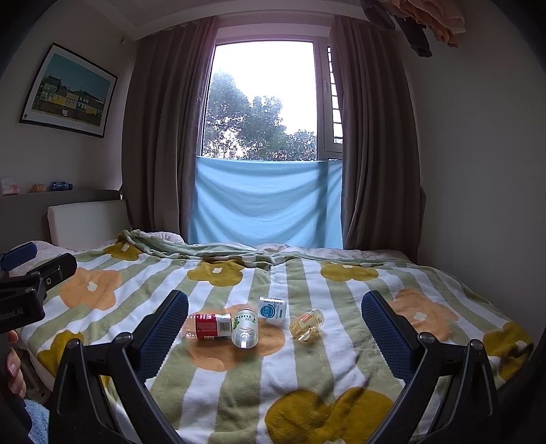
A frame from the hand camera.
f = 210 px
What depth does the camera see the point at column 220, row 149 at? Use m.
It's roughly 1.416 m from the lens.
What is the distance between the camera and the flowered blanket near column 307, row 359? Use m.
Estimated at 0.396 m.
i need the depth for the point at column 389, row 259
Use m.
Around 1.055 m.
